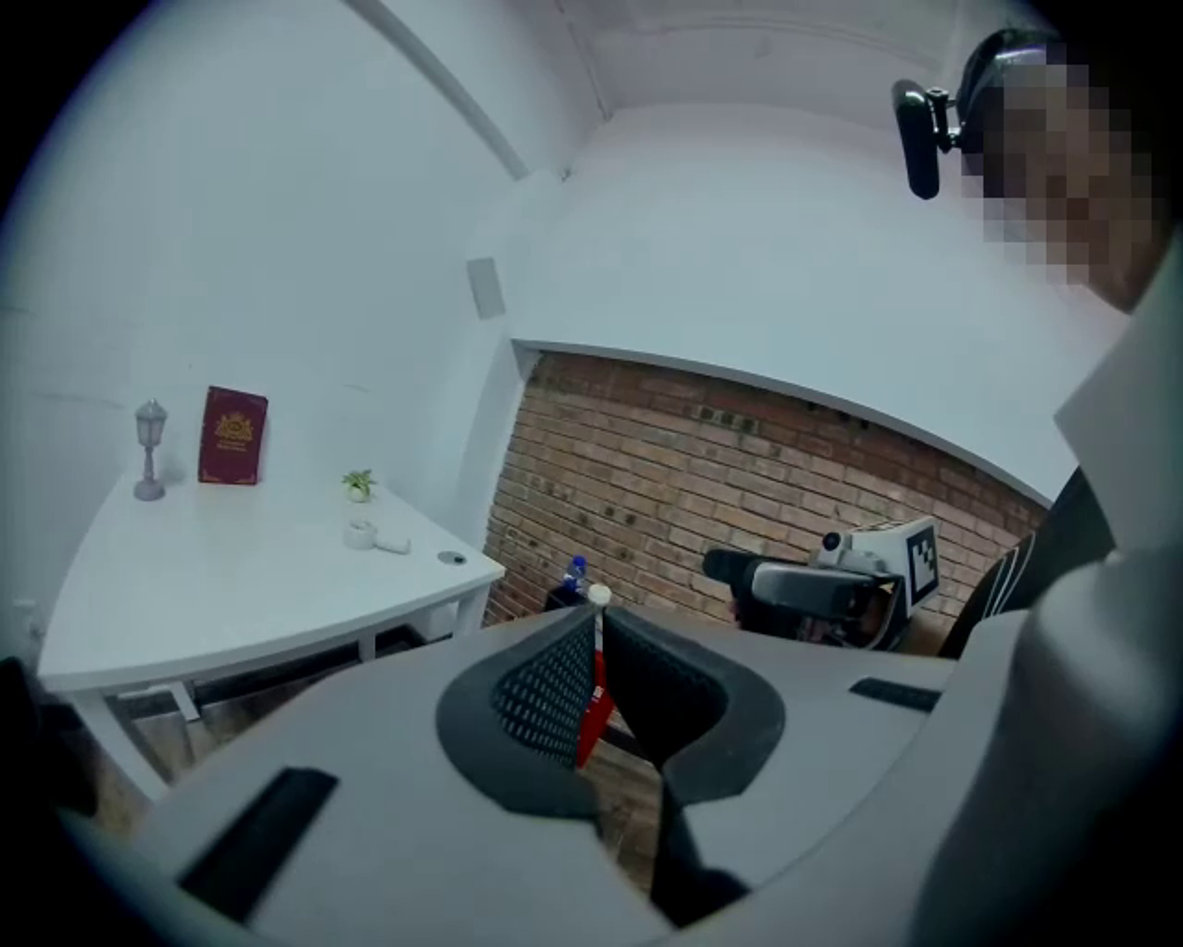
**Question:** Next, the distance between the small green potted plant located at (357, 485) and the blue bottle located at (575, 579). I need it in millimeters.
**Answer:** 704

